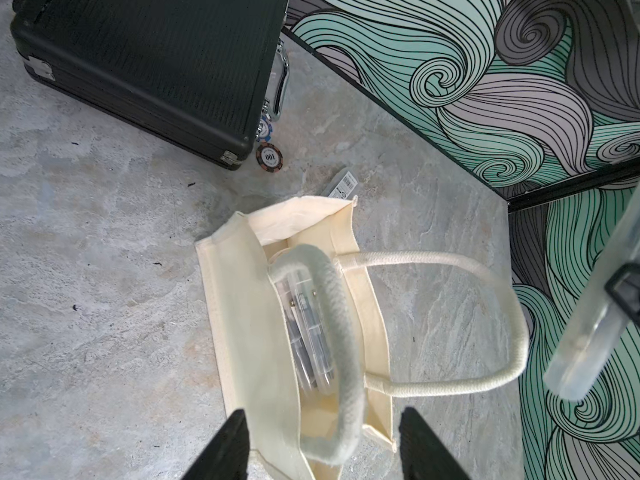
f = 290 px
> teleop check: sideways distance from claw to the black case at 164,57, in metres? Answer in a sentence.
The arm's lateral step to align the jaws with the black case at 164,57 is 0.166 metres left.
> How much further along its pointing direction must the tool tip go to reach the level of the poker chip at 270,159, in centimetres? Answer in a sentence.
To be level with the poker chip at 270,159, the gripper must still advance 36.7 centimetres.
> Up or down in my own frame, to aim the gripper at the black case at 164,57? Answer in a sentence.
To aim directly at the black case at 164,57, the end effector must shift, in its own frame, up.
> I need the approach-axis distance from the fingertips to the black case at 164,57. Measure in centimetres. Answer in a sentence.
Depth-wise, along the approach, the black case at 164,57 lies in front of the fingers by 29.3 centimetres.
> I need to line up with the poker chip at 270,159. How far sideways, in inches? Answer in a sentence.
In the left-right direction, the poker chip at 270,159 is displaced from the claw by 3.0 inches left.
